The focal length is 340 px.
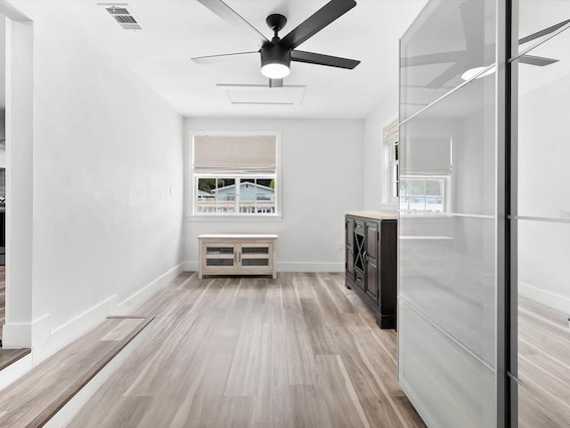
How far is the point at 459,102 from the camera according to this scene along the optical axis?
4.93ft

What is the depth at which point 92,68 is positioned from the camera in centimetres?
284

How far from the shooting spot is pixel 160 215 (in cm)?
454

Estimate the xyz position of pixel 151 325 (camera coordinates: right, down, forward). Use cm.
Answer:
(-120, 100, 304)

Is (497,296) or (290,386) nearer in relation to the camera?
(497,296)

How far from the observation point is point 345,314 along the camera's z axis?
3554 mm

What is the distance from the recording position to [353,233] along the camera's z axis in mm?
4321

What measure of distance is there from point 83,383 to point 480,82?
244 centimetres

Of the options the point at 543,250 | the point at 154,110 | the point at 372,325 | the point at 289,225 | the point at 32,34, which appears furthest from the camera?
the point at 289,225

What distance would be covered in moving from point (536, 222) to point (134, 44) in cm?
326

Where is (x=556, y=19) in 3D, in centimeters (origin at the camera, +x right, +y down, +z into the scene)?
(79, -56, 101)

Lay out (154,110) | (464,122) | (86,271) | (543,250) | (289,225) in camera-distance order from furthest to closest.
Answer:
(289,225)
(154,110)
(86,271)
(464,122)
(543,250)

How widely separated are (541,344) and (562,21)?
37.7 inches

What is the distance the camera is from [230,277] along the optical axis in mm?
5209

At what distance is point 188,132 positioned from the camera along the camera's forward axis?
5617 millimetres

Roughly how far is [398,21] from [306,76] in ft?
4.28

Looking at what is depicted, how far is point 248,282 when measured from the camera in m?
4.95

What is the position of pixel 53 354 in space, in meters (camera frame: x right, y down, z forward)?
(-1.54, 0.93, 2.24)

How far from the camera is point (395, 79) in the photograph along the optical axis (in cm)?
395

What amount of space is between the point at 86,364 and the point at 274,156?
4222 millimetres

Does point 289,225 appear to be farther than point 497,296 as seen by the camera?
Yes

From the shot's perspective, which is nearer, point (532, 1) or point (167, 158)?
point (532, 1)

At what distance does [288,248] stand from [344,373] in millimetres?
3494
